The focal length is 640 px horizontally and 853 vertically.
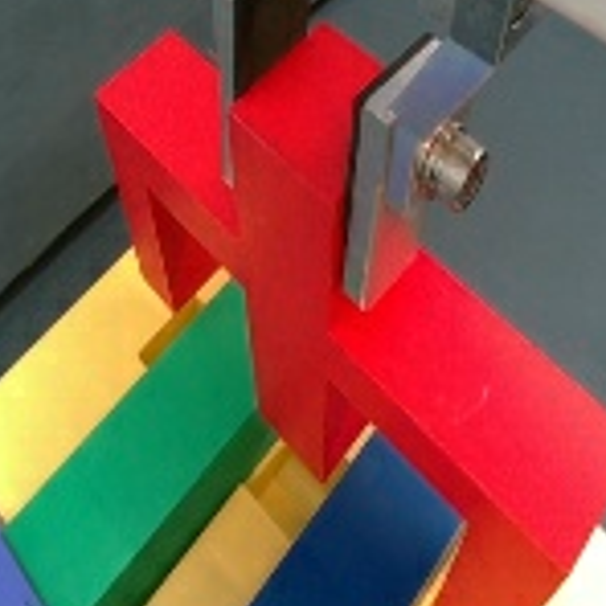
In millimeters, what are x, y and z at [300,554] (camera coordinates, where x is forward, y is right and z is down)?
(200, -1, 60)

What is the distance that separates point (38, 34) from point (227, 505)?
0.227m

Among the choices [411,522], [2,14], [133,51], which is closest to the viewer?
[411,522]

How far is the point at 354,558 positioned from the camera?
0.660 feet

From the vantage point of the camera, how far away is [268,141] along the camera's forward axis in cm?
13.9

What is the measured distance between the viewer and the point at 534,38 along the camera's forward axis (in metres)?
0.438

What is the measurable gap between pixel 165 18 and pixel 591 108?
26.5 cm

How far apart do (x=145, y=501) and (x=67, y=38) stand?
0.226 meters

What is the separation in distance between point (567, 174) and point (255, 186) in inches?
11.40

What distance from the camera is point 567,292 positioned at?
0.347 metres

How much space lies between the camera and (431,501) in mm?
210

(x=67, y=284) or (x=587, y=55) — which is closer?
(x=67, y=284)

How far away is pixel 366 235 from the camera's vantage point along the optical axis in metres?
0.130

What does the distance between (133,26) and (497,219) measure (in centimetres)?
22.5

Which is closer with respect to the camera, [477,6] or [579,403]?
[477,6]

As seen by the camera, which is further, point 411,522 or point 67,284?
point 67,284

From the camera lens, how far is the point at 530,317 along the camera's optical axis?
1.115 feet

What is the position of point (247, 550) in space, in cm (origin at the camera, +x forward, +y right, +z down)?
(22.9, -2.0, 6.7)

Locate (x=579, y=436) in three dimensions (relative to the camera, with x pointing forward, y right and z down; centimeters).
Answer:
(14.6, 6.2, 2.3)

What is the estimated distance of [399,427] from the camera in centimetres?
15.6

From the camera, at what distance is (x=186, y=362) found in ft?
0.761

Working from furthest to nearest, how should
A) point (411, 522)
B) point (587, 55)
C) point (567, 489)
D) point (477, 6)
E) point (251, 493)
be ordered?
point (587, 55)
point (251, 493)
point (411, 522)
point (567, 489)
point (477, 6)

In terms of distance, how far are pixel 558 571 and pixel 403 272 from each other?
0.064 metres
